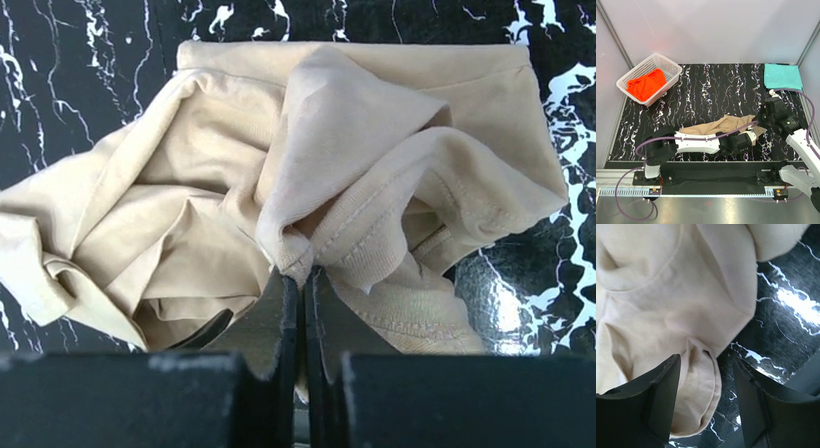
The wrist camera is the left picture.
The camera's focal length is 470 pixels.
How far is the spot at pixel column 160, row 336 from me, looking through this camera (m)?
0.368 m

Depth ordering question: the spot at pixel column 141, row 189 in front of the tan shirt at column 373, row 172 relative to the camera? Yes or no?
no

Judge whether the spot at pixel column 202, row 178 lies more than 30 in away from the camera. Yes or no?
no

